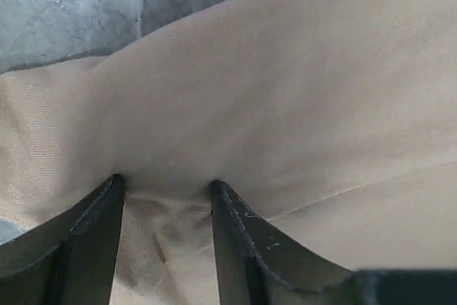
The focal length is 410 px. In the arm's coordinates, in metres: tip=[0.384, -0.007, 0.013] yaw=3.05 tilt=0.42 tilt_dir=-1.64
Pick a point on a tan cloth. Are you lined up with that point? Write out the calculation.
Tan cloth: pixel (347, 90)
Where the gripper would land: (166, 186)
Error right in the picture ~ 0.059 m
Error up in the picture ~ 0.039 m
Picture right, in the arm's axes = (cos(yaw), sin(yaw)) = (cos(3.05), sin(3.05)) = (-0.996, 0.091)
Picture up, in the arm's axes = (-sin(yaw), cos(yaw)) = (-0.091, -0.996)
Move = error right * picture right + error up * picture up = 0.059 * (-0.996, 0.091) + 0.039 * (-0.091, -0.996) = (-0.062, -0.033) m
New position = tip + move = (0.384, -0.007) + (-0.062, -0.033) = (0.322, -0.040) m
Length of the move = sqrt((-0.062)**2 + (-0.033)**2) = 0.070 m
Lined up (within 0.02 m)? 0.070 >= 0.02, so no
